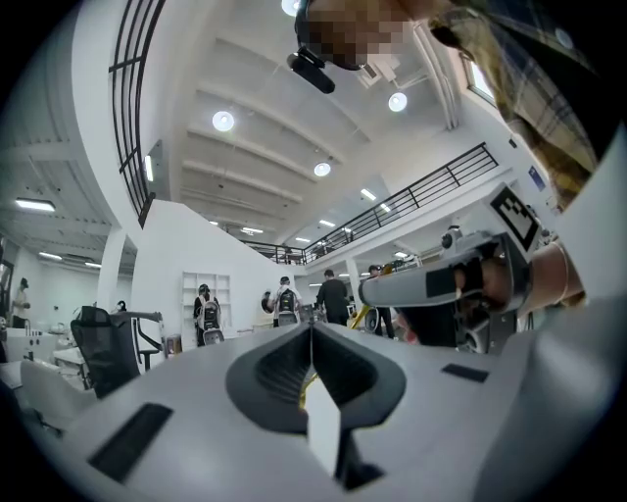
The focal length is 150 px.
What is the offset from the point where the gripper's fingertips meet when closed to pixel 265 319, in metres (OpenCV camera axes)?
(-1.086, 1.548, 3.083)

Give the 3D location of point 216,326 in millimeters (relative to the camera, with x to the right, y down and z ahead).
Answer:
(-1470, 1153, 1884)

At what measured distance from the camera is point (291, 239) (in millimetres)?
9040

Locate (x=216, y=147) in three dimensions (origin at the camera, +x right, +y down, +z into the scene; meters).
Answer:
(-3.142, -3.391, 3.736)

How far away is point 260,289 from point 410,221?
14.266ft

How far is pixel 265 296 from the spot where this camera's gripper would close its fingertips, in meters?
3.615

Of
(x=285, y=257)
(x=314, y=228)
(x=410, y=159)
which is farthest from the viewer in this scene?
(x=314, y=228)

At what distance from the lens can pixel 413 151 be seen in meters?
3.648

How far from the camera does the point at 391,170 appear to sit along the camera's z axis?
4.241m

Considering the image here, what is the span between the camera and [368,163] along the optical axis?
4.748 metres

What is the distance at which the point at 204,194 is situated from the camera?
5.152 m

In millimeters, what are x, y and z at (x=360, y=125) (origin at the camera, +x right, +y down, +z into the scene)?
(1546, -4033, 3789)

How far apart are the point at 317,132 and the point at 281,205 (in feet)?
12.285

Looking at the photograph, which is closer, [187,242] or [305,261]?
[187,242]

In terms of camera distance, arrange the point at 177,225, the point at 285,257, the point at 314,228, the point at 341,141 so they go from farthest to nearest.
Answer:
1. the point at 314,228
2. the point at 285,257
3. the point at 341,141
4. the point at 177,225

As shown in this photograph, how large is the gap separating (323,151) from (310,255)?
457.6 cm

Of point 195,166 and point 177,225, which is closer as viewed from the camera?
point 177,225

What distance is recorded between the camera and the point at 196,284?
2447 millimetres

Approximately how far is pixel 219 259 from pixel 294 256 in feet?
13.159

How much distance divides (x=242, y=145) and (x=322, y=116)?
2656mm

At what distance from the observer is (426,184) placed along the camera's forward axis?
3.221 metres

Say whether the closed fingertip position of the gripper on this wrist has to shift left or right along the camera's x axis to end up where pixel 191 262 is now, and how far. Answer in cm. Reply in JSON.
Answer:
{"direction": "left", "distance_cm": 250.9}

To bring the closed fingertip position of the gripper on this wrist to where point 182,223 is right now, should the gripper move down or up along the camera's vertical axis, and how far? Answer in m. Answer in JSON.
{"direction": "up", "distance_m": 0.685}

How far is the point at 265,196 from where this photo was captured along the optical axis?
6.226m

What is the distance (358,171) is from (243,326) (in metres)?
6.117

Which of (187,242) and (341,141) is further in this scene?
(341,141)

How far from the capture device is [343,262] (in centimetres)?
549.7
